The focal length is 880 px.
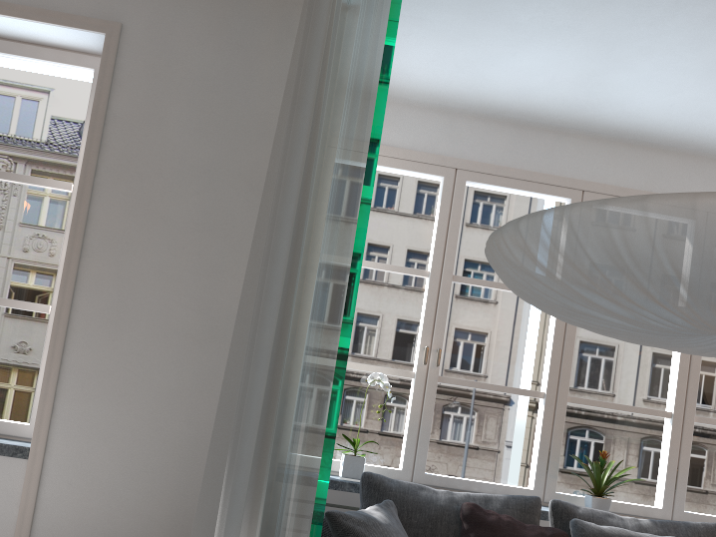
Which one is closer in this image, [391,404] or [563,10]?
[563,10]

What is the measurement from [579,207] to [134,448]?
2192 millimetres

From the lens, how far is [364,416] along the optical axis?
5952 centimetres

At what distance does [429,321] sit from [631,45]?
164 cm

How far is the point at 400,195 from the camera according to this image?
62005 millimetres

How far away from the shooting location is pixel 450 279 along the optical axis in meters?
4.59

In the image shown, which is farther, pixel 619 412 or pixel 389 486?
pixel 619 412

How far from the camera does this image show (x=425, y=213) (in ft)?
201

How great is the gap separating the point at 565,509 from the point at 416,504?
0.69m

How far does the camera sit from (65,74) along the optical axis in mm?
31486

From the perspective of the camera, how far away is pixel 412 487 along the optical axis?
151 inches

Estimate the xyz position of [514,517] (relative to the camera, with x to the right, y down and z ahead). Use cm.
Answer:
(69, 109, 381)

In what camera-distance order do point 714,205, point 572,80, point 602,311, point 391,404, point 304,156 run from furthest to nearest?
point 391,404, point 572,80, point 602,311, point 304,156, point 714,205

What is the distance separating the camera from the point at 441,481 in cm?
443

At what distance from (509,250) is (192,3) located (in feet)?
6.97

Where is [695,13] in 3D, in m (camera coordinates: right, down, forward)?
(1.26, -0.95, 3.38)

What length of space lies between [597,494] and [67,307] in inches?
105

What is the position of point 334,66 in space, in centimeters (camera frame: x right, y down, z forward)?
(-10, -83, 371)

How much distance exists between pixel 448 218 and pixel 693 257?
2.89m

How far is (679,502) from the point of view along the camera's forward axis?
178 inches

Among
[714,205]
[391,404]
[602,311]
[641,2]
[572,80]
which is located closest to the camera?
[714,205]

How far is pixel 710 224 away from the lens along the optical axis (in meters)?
1.70

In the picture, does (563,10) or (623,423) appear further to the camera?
(623,423)
